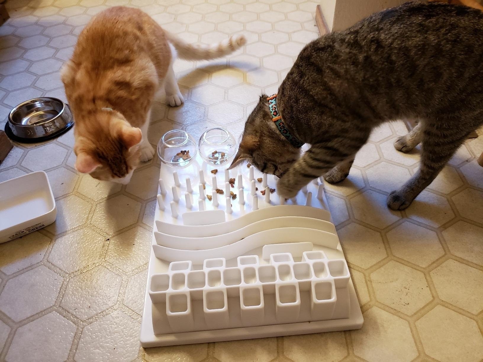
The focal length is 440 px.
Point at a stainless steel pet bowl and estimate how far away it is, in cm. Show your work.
Position in the image: (38, 119)
Edge pixels: (5, 127), (70, 113)
Apparent size = √((70 − 5)² + (127 − 113)²) = 66 px
True size ≈ 14.3 cm
Distance = focal length × true size ÷ apparent size = 440 × 14.3 ÷ 66 = 95.3 cm
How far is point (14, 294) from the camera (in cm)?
68.6
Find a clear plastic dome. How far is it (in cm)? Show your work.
Position in the image: (217, 146)
Edge pixels: (204, 132), (230, 161)
Apparent size = √((230 − 204)² + (161 − 132)²) = 39 px
True size ≈ 7.7 cm
Distance = focal length × true size ÷ apparent size = 440 × 7.7 ÷ 39 = 86.9 cm
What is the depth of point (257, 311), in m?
0.60
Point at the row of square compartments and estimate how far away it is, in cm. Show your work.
Position in the image: (249, 275)
Edge pixels: (149, 284), (347, 268)
Apparent size = √((347 − 149)² + (284 − 268)²) = 199 px
True size ≈ 27.9 cm
Distance = focal length × true size ÷ apparent size = 440 × 27.9 ÷ 199 = 61.7 cm
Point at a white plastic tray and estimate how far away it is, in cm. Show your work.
Position in the image: (243, 261)
Edge pixels: (152, 248), (351, 281)
Apparent size = √((351 − 152)² + (281 − 248)²) = 202 px
True size ≈ 28.8 cm
Distance = focal length × true size ÷ apparent size = 440 × 28.8 ÷ 202 = 62.7 cm
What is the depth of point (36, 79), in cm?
106.7
